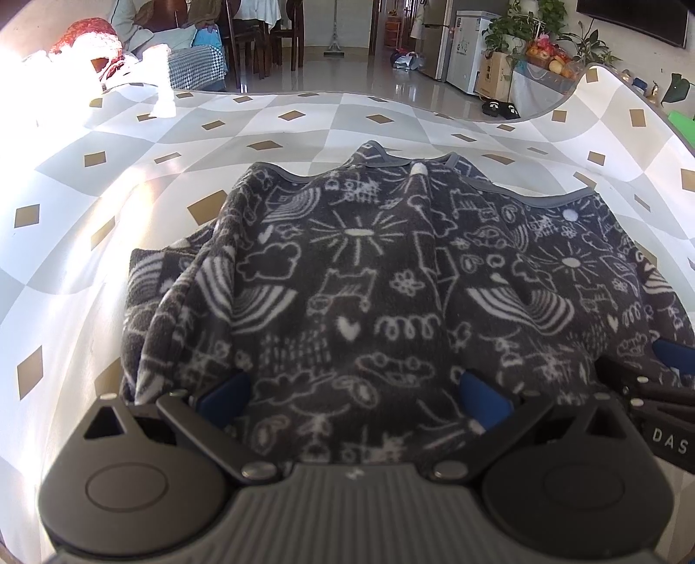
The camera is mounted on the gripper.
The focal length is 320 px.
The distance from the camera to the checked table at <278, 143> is 41.0 cm.
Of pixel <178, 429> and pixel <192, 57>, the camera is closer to pixel <178, 429>.
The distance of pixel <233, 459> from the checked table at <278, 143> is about 43.9 cm.
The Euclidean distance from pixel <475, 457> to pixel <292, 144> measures 44.8 cm.
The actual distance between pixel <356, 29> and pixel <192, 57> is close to 330.8 cm.
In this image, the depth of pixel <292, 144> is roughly 41.3 cm.
